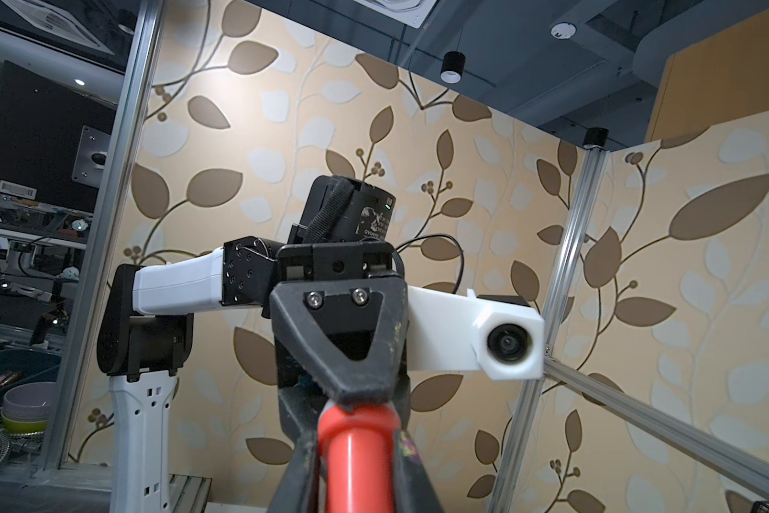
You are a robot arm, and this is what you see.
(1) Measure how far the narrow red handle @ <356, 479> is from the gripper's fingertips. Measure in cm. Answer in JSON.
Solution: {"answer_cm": 1.3}
